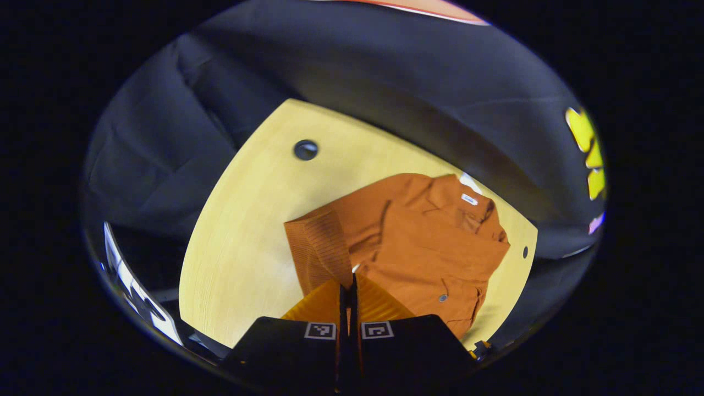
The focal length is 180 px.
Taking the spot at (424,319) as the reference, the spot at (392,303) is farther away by three centimetres.
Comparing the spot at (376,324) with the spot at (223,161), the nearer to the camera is the spot at (376,324).
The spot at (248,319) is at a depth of twenty-six centimetres.
